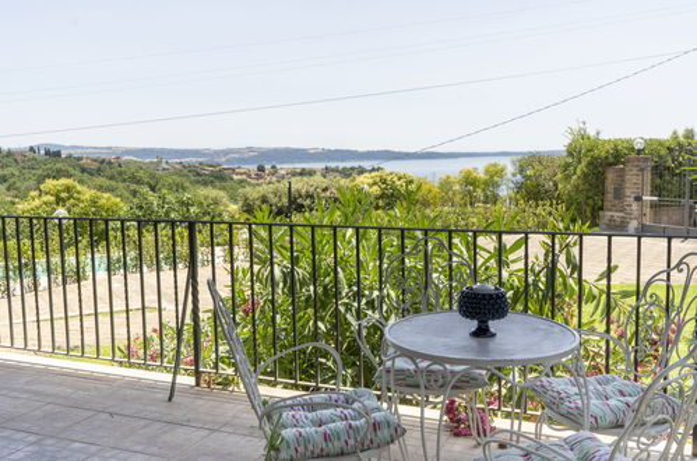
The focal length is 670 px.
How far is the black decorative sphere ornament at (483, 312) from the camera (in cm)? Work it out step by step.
Opposite edges: (483, 283), (483, 338)
Physical size ≈ 16.5 cm
Size in pixels = 338 − 283 = 55 px
Distance = focal length × physical size ÷ size in pixels = 670 × 16.5 ÷ 55 = 201.0 cm
